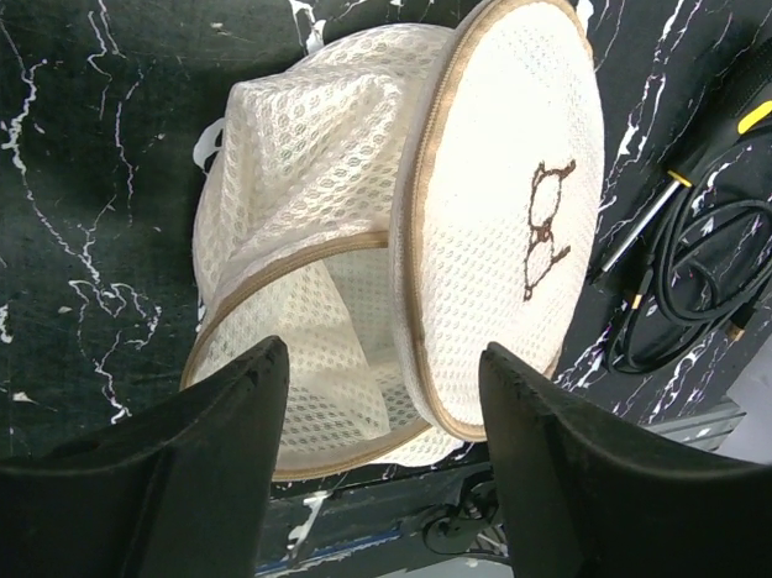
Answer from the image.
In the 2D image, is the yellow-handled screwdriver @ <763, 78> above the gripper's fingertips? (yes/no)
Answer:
Yes.
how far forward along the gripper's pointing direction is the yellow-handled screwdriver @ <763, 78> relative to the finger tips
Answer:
The yellow-handled screwdriver @ <763, 78> is 6.2 inches ahead.
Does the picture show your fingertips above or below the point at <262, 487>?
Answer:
In the picture, the fingertips are above the point at <262, 487>.
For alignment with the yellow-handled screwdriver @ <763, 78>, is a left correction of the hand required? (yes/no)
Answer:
No
